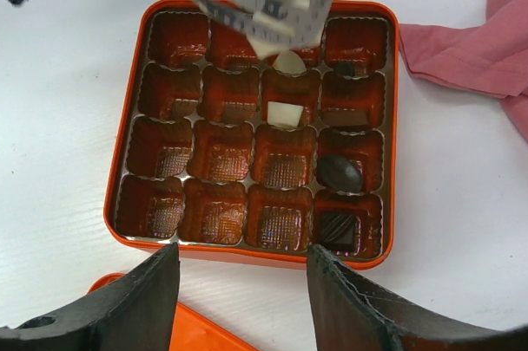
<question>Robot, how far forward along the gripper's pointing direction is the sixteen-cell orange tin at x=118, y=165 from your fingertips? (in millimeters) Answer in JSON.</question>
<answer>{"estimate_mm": 102}</answer>
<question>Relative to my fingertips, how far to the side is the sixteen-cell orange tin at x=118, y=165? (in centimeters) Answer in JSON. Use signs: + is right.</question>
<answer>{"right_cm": -8.5}</answer>
